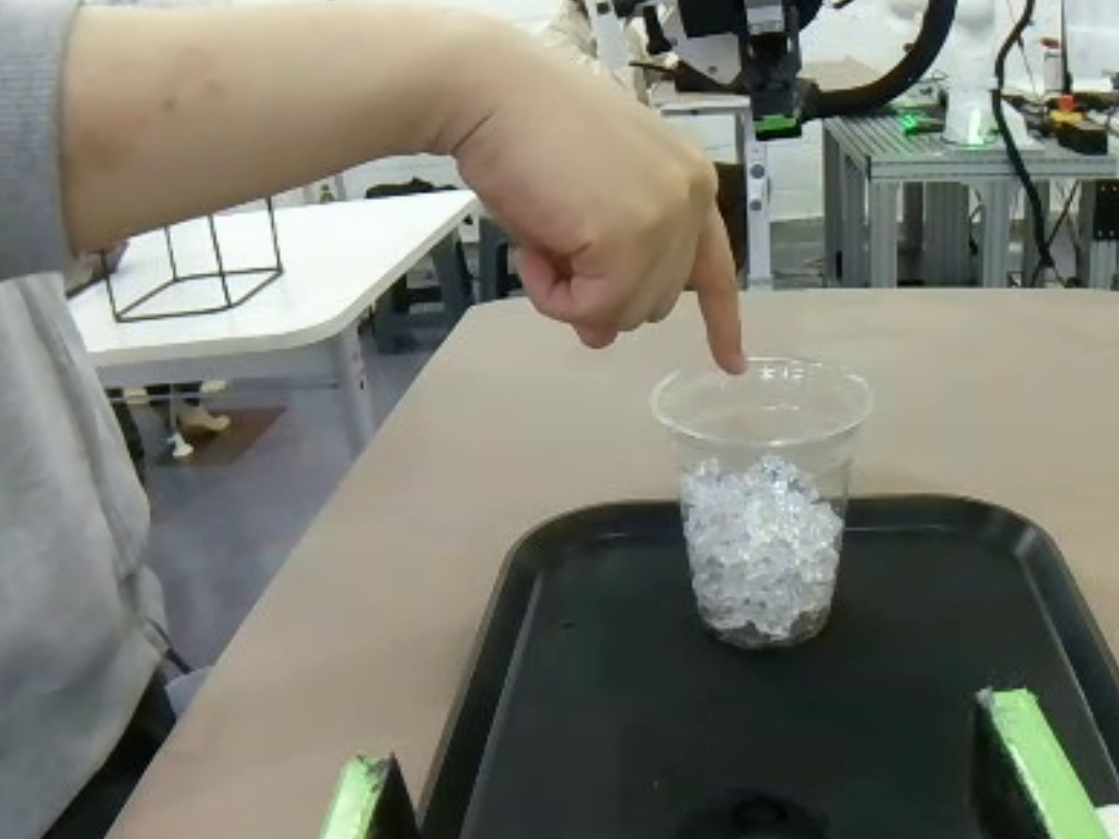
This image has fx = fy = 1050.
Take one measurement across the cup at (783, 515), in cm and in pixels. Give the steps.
Real span ≈ 12.5 cm
Opposite edges: (754, 358), (806, 639)
Span in pixels = sqrt((806 - 754)^2 + (639 - 358)^2) = 286 px
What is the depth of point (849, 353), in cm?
76.1
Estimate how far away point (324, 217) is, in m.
1.265
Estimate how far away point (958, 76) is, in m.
2.261
